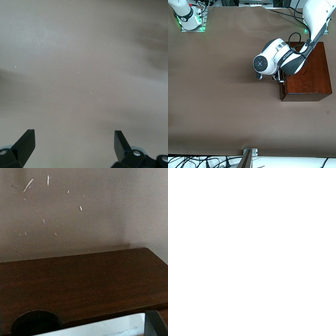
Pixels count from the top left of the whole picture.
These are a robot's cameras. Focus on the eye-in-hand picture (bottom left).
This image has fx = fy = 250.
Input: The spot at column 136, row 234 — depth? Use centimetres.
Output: around 32.8 cm
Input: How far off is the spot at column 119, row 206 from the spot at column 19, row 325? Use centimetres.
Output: around 17.8 cm
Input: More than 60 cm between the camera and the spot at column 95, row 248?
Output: no
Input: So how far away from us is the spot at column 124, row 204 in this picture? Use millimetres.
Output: around 299 mm
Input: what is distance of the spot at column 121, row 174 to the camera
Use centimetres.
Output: around 27.8 cm
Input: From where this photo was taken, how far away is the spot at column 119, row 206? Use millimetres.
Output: around 298 mm
